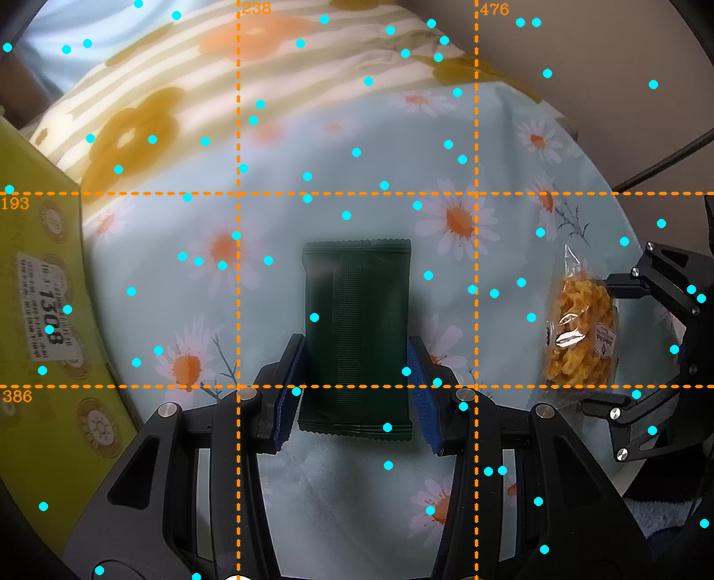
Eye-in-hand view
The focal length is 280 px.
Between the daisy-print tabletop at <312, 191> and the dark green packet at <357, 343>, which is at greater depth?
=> daisy-print tabletop
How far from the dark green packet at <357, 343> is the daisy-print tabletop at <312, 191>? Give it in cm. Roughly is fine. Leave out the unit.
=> 10
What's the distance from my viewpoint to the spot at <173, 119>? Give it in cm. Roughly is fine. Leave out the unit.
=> 38
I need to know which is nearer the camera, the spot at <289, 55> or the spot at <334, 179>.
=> spot at <334, 179>
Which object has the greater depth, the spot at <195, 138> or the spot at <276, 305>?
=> spot at <195, 138>
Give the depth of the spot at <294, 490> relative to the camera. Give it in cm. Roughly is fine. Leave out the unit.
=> 11
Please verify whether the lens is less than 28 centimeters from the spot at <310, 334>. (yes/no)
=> yes
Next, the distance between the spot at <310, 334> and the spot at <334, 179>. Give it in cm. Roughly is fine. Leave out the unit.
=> 10
